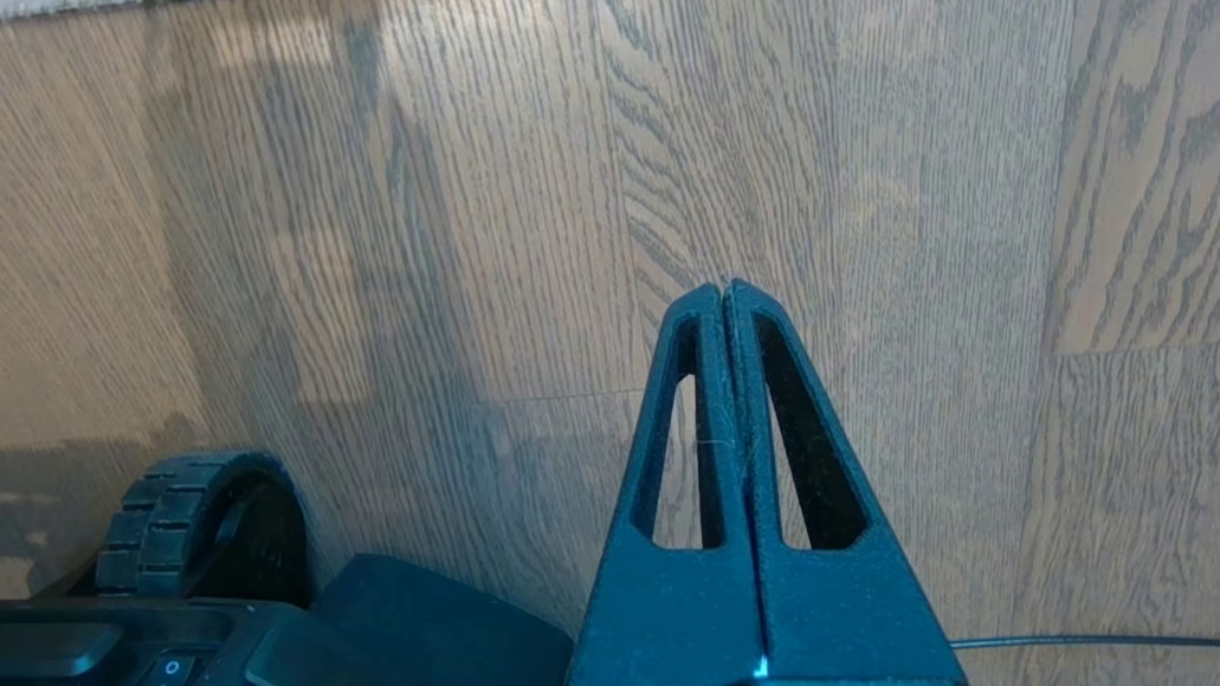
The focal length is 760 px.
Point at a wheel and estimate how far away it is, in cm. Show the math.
Location: (210, 526)
Endpoints: (111, 519), (305, 530)
Size in the image = sqrt((305 - 111)**2 + (530 - 519)**2) = 194 px
True size ~ 12.6 cm
Depth = focal length * true size / size in the image = 760 * 12.6 / 194 = 49.4 cm
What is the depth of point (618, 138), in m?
0.439
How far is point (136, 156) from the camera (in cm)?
45.7
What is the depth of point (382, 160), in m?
0.451
